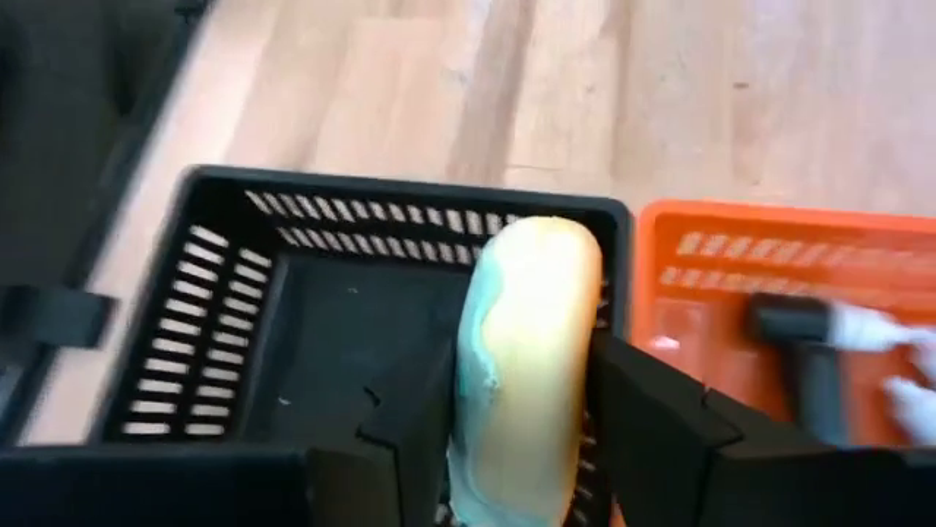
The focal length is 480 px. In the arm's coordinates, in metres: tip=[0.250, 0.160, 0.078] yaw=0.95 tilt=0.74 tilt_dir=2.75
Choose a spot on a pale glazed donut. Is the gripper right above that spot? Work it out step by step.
Pale glazed donut: pixel (530, 352)
Where the gripper would land: (517, 349)
Error right in the image ~ 0.004 m
Error up in the image ~ -0.004 m
Image right, in the arm's axes = (cos(yaw), sin(yaw)) = (cos(0.95), sin(0.95)) = (0.582, 0.813)
Image up, in the arm's axes = (-sin(yaw), cos(yaw)) = (-0.813, 0.582)
Move = error right * image right + error up * image up = 0.004 * (0.582, 0.813) + (-0.004) * (-0.813, 0.582) = (0.006, 0.001) m
Goal = tip + move = (0.250, 0.160) + (0.006, 0.001) = (0.256, 0.161) m
Length of the move = sqrt(0.006**2 + 0.001**2) = 0.006 m
Lined up (within 0.02 m)? 0.006 < 0.02, so yes
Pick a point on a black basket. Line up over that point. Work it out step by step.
Black basket: pixel (315, 330)
Where the gripper would land: (517, 349)
Error right in the image ~ -0.091 m
Error up in the image ~ 0.024 m
Image right, in the arm's axes = (cos(yaw), sin(yaw)) = (cos(0.95), sin(0.95)) = (0.582, 0.813)
Image up, in the arm's axes = (-sin(yaw), cos(yaw)) = (-0.813, 0.582)
Move = error right * image right + error up * image up = -0.091 * (0.582, 0.813) + 0.024 * (-0.813, 0.582) = (-0.072, -0.060) m
Goal = tip + move = (0.250, 0.160) + (-0.072, -0.060) = (0.178, 0.100) m
Length of the move = sqrt((-0.072)**2 + (-0.060)**2) = 0.094 m
Lined up already (within 0.02 m)? 0.094 >= 0.02, so no
